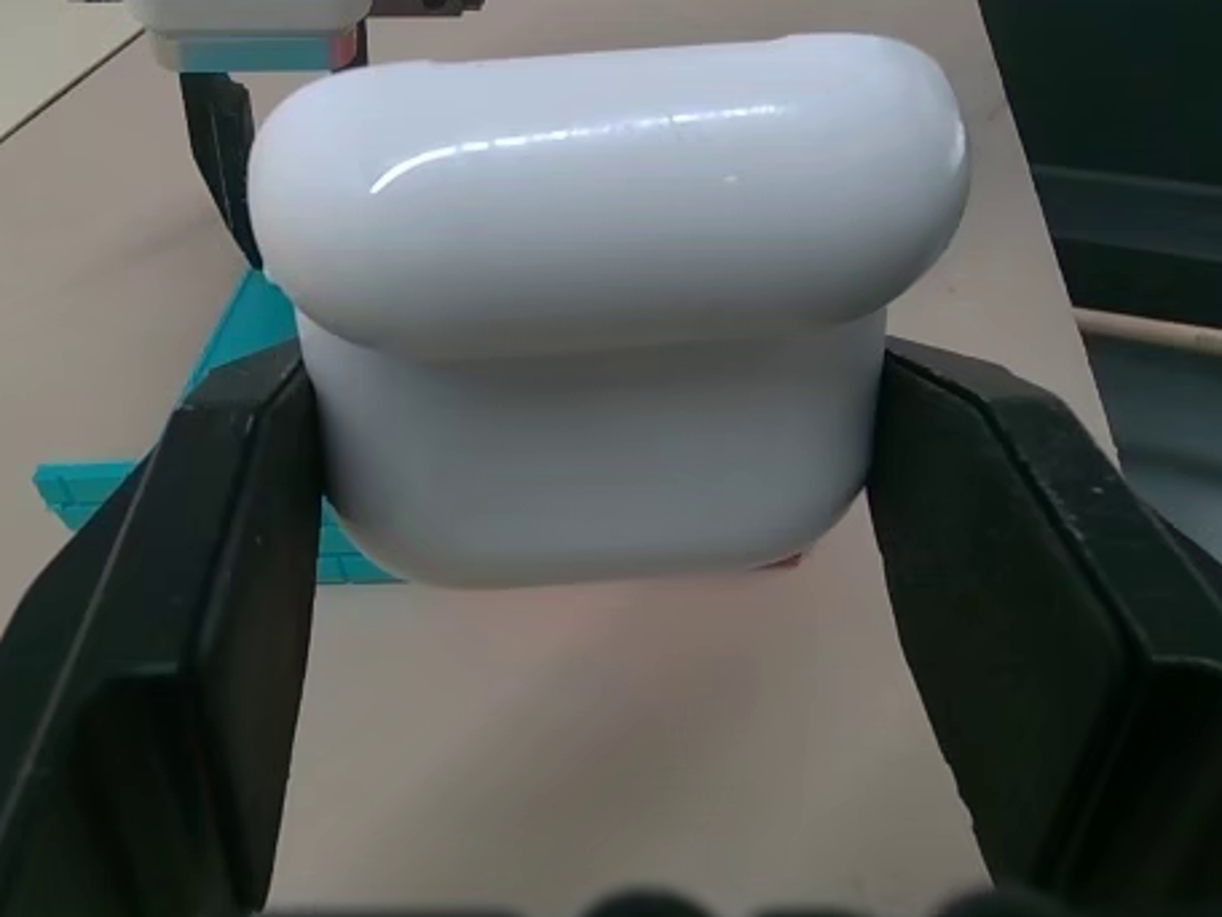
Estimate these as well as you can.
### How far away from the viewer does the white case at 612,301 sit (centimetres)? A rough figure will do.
7 centimetres from the camera.

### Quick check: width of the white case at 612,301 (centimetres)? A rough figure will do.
roughly 5 centimetres

